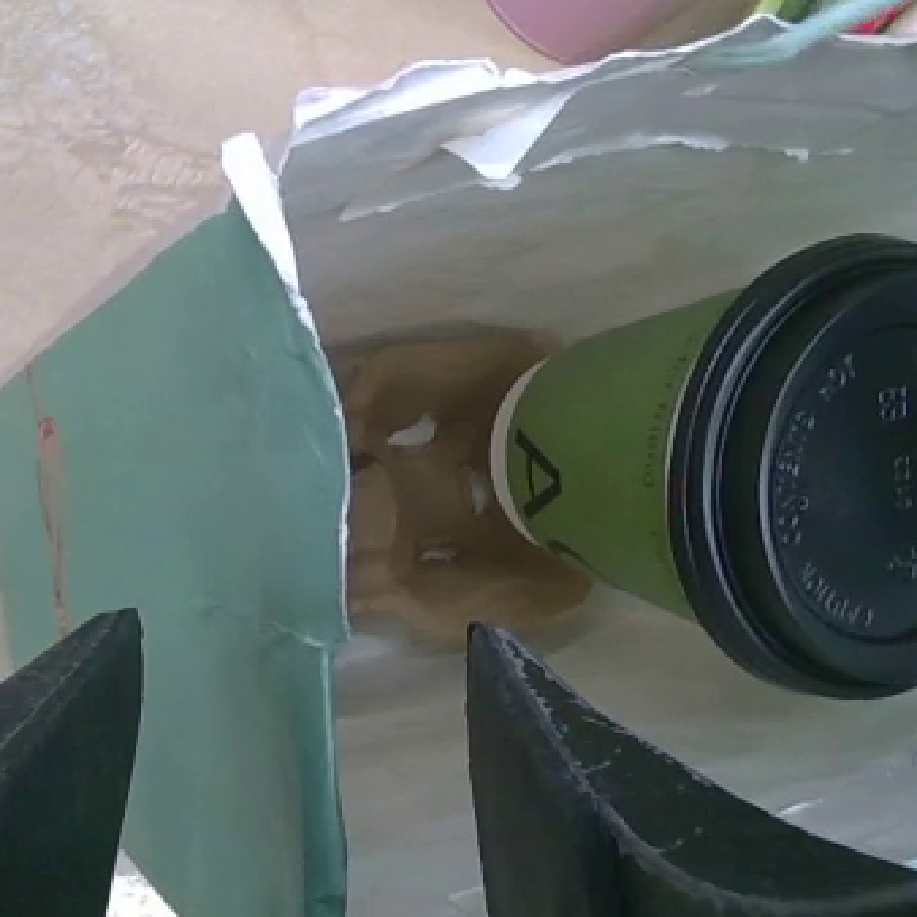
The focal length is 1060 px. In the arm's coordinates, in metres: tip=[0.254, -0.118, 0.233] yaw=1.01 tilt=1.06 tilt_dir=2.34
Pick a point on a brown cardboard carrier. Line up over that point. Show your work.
Brown cardboard carrier: at (424, 516)
Going straight down, the gripper lands at: (50, 644)
Offset right in the image ≈ 0.119 m
Offset up in the image ≈ 0.045 m
Image right, in the arm's axes = (cos(yaw), sin(yaw)) = (cos(1.01), sin(1.01)) = (0.532, 0.847)
Image up, in the arm's axes = (-sin(yaw), cos(yaw)) = (-0.847, 0.532)
Move = offset right · image right + offset up · image up = 0.119 · (0.532, 0.847) + 0.045 · (-0.847, 0.532) = (0.025, 0.125) m
Goal = tip + move = (0.254, -0.118) + (0.025, 0.125) = (0.279, 0.007) m
Distance to move = √(0.025² + 0.125²) = 0.127 m
Lined up before moving (within 0.02 m)? 0.127 ≥ 0.02, so no
